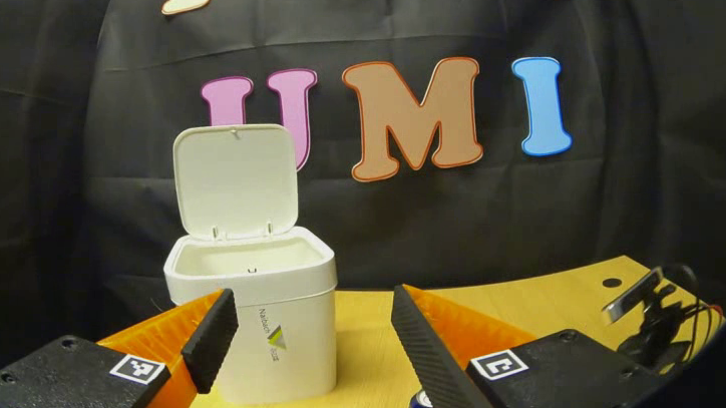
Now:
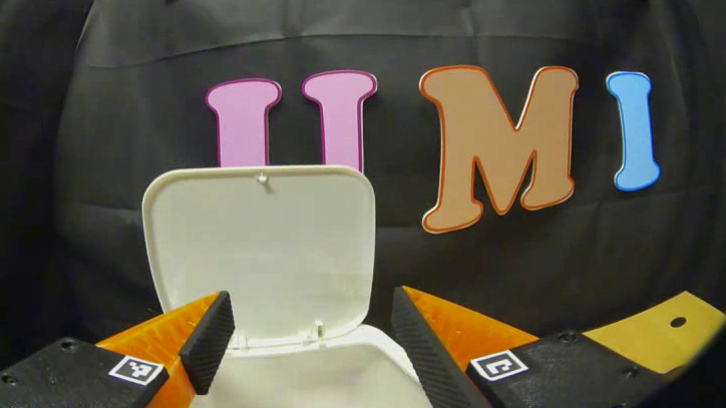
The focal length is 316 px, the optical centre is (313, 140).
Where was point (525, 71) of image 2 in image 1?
[431, 62]
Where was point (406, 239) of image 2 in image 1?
[345, 186]
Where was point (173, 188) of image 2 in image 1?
[189, 137]
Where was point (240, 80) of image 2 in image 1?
[224, 78]
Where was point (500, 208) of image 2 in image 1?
[414, 164]
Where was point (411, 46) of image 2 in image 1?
[345, 49]
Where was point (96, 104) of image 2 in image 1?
[116, 99]
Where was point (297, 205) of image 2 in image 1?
[251, 145]
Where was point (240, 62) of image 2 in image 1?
[223, 65]
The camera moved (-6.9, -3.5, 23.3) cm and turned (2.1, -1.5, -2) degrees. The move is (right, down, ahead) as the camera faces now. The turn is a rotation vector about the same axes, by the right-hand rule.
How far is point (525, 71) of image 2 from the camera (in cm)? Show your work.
Match in image 1: (431, 62)
Lens distortion: too large to triangulate
Estimated depth ≈ 45.3 cm
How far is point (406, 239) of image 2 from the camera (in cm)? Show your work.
Match in image 1: (345, 186)
Lens distortion: too large to triangulate
Estimated depth ≈ 49.5 cm
